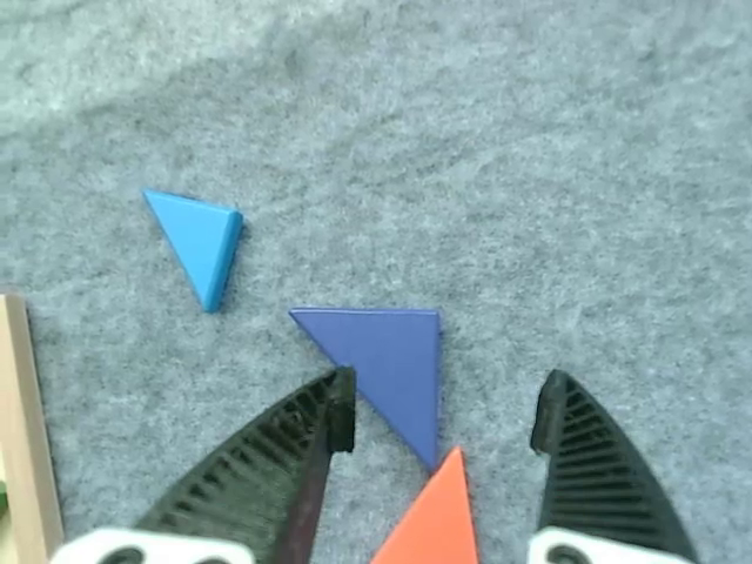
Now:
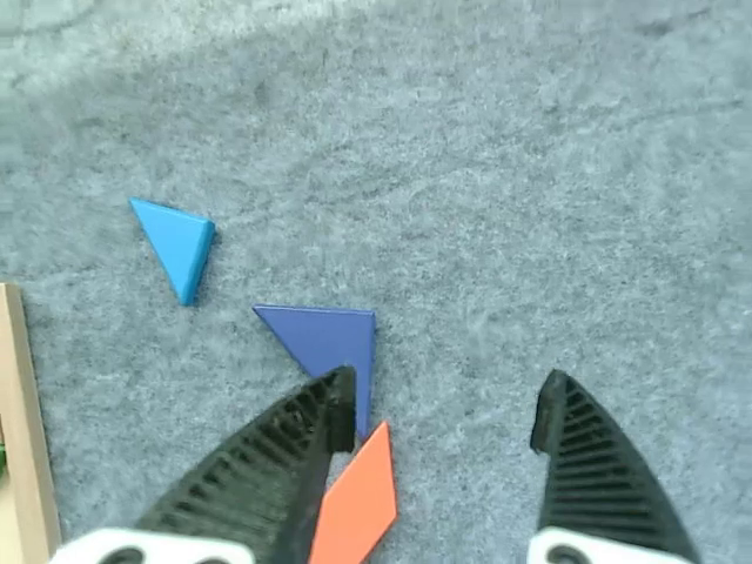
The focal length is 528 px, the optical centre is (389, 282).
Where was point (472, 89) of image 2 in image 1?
[546, 40]
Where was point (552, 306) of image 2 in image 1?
[666, 295]
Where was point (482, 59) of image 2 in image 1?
[556, 4]
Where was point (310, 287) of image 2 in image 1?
[358, 285]
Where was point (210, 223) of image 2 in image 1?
[237, 214]
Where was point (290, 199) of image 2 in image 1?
[330, 182]
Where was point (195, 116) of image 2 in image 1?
[217, 95]
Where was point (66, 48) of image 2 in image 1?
[75, 31]
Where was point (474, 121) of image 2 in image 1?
[549, 78]
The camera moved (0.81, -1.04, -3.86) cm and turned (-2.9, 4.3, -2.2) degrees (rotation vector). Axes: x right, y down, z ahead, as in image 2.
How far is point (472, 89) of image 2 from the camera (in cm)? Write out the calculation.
Same point in image 1: (546, 40)
Lens distortion: small
With the camera's turn undone = (546, 40) rotated by (2.9, -4.3, 2.2) degrees = (517, 18)
Parallax in y = 18 − 89 = -71 px
Pixels from centre = 18 − 282 = -264 px
Depth = (focal length × move down − pixels from centre × move ahead) / parallax = (528 × (-1.04) − (-264) × (-3.86)) / (-71) = (-549.12 − 1019.04) / (-71) = -1568.16 / (-71) = 22.1 cm
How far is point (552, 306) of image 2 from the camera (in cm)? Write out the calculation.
Same point in image 1: (666, 295)
Lens distortion: small
With the camera's turn undone = (666, 295) rotated by (2.9, -4.3, 2.2) degrees = (617, 278)
Parallax in x = 617 − 552 = 65 px
Pixels from centre = 617 − 389 = 228 px
Depth = (focal length × move right − pixels from centre × move ahead) / parallax = (528 × 0.81 − 228 × (-3.86)) / 65 = (427.68 − (-880.08)) / 65 = 1307.76 / 65 = 20.1 cm
